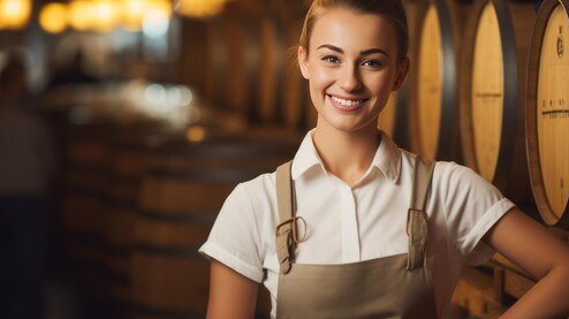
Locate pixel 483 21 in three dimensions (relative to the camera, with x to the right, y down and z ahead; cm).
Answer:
(59, -41, 345)

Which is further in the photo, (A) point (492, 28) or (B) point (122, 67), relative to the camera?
(B) point (122, 67)

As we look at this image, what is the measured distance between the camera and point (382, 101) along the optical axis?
2.36 m

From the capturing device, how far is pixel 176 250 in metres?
5.46

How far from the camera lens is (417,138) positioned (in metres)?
4.02

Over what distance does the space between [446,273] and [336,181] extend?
0.31 metres

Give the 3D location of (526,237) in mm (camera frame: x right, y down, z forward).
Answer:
(496, 160, 2371)

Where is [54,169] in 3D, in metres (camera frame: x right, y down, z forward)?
(-1.47, 0.07, 7.49)

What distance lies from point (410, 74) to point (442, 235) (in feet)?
5.77

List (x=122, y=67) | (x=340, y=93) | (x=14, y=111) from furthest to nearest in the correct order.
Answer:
(x=122, y=67) → (x=14, y=111) → (x=340, y=93)

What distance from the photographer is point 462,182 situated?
2.39m

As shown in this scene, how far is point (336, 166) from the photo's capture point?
2.44 m

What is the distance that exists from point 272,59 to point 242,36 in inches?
36.9

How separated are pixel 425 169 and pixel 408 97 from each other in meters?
1.76

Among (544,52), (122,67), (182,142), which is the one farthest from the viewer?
(122,67)

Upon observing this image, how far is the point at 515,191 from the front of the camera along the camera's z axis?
332 centimetres

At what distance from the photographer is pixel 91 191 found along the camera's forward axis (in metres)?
8.57

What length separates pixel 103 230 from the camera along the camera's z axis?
800cm

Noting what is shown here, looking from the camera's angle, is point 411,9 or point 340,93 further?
point 411,9

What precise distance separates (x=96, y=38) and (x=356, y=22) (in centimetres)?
2436

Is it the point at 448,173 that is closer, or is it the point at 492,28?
the point at 448,173

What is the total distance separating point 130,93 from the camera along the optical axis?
52.2ft

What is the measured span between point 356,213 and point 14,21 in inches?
608
